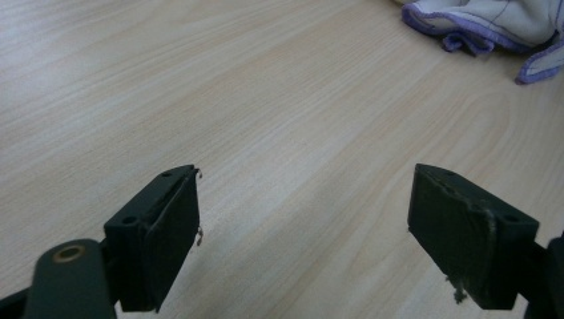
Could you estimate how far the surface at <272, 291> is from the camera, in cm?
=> The camera is 11.1 centimetres from the surface at <272, 291>.
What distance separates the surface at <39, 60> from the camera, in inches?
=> 5.9 inches, roughly.
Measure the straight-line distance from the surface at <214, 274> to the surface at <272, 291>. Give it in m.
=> roughly 0.023 metres
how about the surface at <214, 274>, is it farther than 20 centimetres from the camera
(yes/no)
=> no
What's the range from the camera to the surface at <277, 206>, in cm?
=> The surface at <277, 206> sits about 12.9 centimetres away.
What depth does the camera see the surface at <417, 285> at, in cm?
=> About 12.1 centimetres from the camera.
